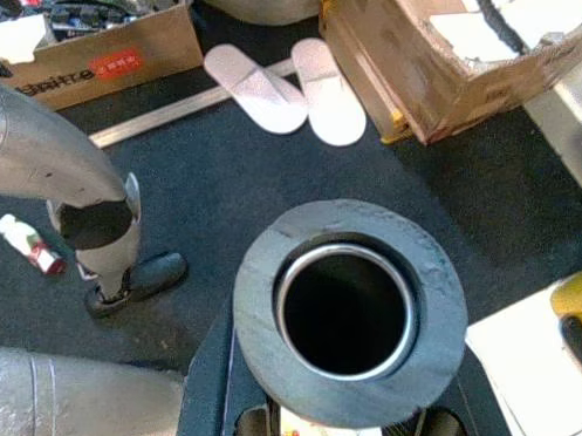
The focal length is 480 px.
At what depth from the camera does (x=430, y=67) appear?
2.408 feet

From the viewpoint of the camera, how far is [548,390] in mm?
834

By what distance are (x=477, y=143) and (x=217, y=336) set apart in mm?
973

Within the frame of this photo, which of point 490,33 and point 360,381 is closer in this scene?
point 360,381

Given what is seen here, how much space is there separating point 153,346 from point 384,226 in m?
0.86

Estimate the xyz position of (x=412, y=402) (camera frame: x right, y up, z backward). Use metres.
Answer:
(0.016, -0.024, -0.064)

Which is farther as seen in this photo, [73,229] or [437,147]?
[437,147]

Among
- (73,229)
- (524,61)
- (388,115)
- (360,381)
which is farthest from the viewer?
(388,115)

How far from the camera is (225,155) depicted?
961 mm

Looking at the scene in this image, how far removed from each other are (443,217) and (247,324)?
903 millimetres

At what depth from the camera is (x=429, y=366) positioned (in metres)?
0.06

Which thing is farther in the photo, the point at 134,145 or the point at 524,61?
the point at 134,145

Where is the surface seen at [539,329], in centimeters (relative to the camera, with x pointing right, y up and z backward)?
(43.9, -19.7, -86.1)

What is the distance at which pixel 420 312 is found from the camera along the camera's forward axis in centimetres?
6.5

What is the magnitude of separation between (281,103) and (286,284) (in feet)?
3.14

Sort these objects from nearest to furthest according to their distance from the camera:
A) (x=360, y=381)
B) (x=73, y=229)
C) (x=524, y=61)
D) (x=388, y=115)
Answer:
1. (x=360, y=381)
2. (x=73, y=229)
3. (x=524, y=61)
4. (x=388, y=115)

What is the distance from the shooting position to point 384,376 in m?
0.07

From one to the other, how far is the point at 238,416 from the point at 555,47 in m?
0.82

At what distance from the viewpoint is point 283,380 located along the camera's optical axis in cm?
6.5

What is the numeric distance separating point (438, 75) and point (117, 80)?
2.113ft

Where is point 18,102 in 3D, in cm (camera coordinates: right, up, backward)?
(-23.5, 9.9, -40.2)

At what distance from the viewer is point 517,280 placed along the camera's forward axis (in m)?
0.89

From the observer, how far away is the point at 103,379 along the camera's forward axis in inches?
16.37
